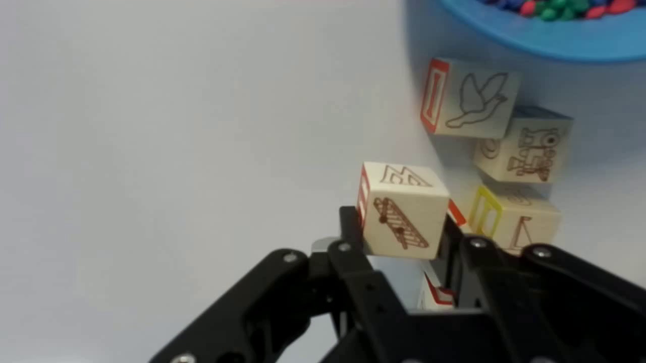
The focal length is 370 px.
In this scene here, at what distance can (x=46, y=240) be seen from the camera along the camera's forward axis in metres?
0.219

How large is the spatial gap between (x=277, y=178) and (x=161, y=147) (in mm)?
62

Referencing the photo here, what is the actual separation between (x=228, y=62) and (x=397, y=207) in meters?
0.105

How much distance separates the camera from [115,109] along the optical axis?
0.605 ft

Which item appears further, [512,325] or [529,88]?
[529,88]

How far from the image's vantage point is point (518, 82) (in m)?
0.150

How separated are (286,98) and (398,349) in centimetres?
13.6

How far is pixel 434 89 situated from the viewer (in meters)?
0.163

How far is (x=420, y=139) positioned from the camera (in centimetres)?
19.0

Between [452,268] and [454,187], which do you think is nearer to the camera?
[452,268]

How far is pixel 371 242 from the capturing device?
0.145 meters

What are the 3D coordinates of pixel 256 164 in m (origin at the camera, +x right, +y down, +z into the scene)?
(-0.037, -0.011, 0.197)

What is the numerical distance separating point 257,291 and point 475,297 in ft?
0.197

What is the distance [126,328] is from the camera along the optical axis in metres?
0.249

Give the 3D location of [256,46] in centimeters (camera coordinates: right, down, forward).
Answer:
(-3.2, -6.4, 17.1)

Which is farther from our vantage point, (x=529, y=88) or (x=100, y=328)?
(x=100, y=328)

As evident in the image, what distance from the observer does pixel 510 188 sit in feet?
0.660

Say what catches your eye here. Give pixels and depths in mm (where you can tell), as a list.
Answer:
- wooden block (404, 222): 141 mm
- yellow-edged block (520, 217): 176 mm
- bird block (477, 100): 153 mm
- red-edged block (438, 295)
- train block (527, 145): 162 mm
